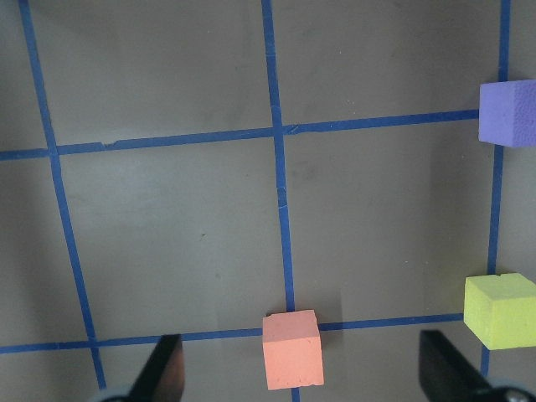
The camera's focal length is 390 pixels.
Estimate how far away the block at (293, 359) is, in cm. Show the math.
Physical size ≈ 7.8 cm
Edge pixels: (288, 313), (296, 386)
Size in pixels = √((296 − 288)² + (386 − 313)²) = 73 px
Depth = focal length × physical size / size in pixels = 390 × 7.8 / 73 = 41.7 cm
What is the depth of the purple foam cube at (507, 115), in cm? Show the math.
Physical size ≈ 6.0 cm
Edge pixels: (507, 81), (507, 146)
Size in pixels = 146 − 81 = 65 px
Depth = focal length × physical size / size in pixels = 390 × 6.0 / 65 = 36.0 cm
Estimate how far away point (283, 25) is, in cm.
39.0
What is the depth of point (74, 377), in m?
0.489
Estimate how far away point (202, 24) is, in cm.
38.9
